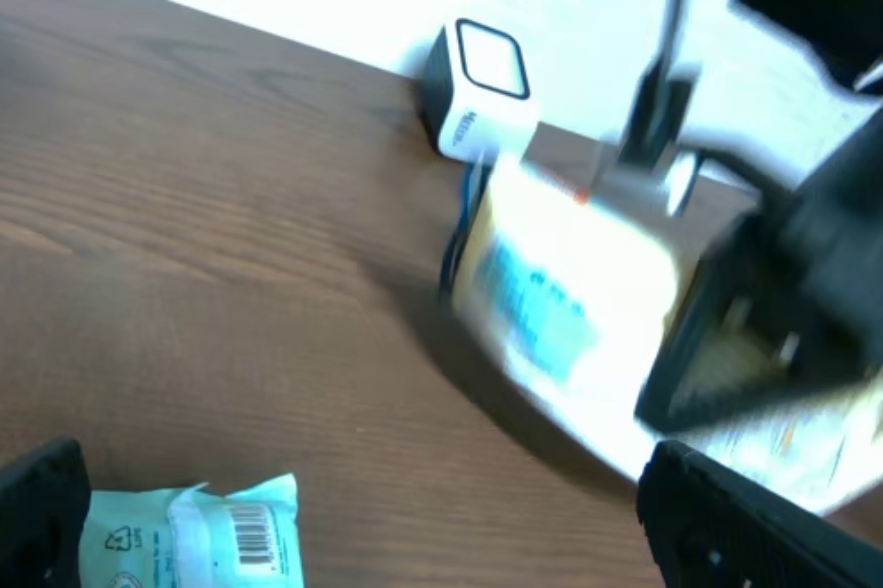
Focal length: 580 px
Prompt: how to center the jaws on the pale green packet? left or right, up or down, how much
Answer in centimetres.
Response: 6 left, then 9 down

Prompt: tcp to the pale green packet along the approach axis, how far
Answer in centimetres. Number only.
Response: 6

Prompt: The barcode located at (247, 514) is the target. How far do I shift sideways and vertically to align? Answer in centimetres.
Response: 4 left, then 10 down

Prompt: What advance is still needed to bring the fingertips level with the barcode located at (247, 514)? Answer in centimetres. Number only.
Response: 8

